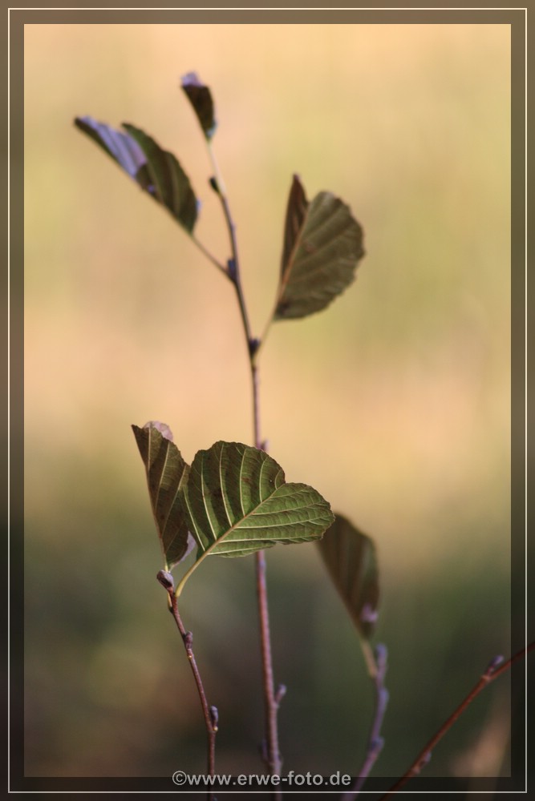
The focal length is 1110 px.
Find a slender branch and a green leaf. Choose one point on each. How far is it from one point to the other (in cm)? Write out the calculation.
Slender branch: pixel (260, 558), depth ≈ 44.7 cm
Green leaf: pixel (247, 505), depth ≈ 39.1 cm
Offset in the image plane ≈ 2.7 cm
Depth offset = 44.7 - 39.1 = 5.6 cm
Straight-line distance = √(offset in the image plane² + depth offset²) = √(2.7² + 5.6²) = 6.2 cm
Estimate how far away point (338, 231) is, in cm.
47.6
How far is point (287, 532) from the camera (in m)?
0.39
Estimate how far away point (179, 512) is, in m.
0.39
